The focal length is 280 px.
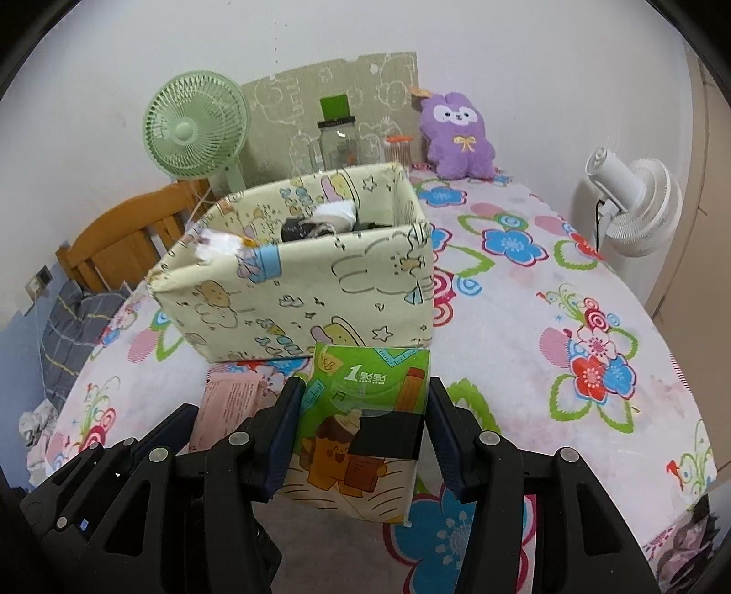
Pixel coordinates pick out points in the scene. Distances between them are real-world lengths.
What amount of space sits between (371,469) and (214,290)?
0.14 m

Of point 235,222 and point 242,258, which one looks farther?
point 235,222

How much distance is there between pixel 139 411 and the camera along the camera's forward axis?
0.632 ft

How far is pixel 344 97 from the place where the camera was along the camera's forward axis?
0.40 metres

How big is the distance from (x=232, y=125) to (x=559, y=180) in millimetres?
789

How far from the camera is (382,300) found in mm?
170

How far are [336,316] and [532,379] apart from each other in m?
0.14

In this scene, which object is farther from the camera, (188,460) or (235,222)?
(235,222)

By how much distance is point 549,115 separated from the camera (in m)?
0.45

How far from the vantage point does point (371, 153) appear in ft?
1.91

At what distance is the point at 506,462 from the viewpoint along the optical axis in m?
0.06

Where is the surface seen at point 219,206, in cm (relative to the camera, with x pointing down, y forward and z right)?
(-11.2, 25.3, -15.2)

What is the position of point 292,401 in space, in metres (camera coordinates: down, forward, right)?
(0.033, 0.099, -0.026)

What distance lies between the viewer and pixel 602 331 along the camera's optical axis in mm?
178

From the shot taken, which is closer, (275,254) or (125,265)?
(275,254)

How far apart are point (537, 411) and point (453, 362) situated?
71 mm

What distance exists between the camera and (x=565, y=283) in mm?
229

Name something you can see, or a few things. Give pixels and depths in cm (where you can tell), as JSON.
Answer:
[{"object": "pink pack", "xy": [229, 402], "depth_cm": 13.4}, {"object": "green tissue pack", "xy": [366, 421], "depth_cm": 9.7}, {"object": "purple plush", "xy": [457, 137], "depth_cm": 43.3}, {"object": "box", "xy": [315, 288], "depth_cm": 16.3}, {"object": "floral tablecloth", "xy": [526, 293], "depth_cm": 22.7}, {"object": "white fan", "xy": [635, 210]}]
